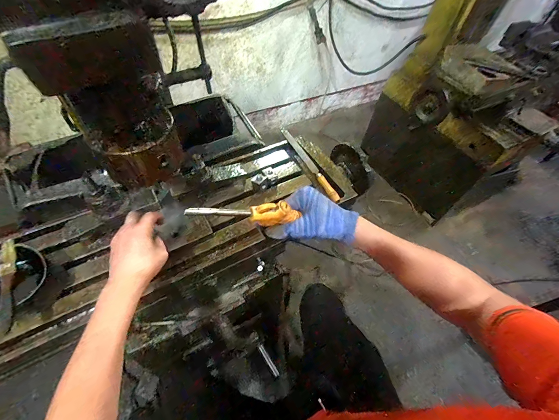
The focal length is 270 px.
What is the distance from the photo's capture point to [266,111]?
1.97m

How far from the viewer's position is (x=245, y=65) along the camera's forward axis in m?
1.64

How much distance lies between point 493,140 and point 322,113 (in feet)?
4.59

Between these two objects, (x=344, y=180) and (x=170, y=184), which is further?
(x=344, y=180)

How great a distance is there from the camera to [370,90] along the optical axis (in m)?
2.31

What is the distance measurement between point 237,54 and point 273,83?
1.090 feet

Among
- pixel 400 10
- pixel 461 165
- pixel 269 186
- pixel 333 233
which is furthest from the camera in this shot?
pixel 400 10

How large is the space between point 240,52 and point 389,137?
3.674ft

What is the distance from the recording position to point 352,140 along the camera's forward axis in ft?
7.12

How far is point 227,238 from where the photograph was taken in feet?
1.76

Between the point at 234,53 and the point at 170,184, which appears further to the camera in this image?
the point at 234,53

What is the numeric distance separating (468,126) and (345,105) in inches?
49.69

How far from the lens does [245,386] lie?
1.968ft

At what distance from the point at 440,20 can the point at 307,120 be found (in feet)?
3.73

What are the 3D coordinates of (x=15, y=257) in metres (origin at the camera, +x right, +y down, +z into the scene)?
(-0.424, 0.077, 0.433)

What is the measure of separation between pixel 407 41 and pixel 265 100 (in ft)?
3.75

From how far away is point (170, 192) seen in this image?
0.54m

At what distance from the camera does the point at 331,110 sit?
2372 millimetres

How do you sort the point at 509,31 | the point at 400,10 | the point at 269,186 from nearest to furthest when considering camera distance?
the point at 269,186, the point at 509,31, the point at 400,10

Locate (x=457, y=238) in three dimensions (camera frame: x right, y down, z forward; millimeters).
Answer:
(1076, 170, 1629)

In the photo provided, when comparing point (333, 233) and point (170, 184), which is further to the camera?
point (170, 184)

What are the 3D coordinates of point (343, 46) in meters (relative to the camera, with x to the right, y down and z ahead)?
(0.468, -1.191, 1.967)

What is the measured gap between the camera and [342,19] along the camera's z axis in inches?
66.25
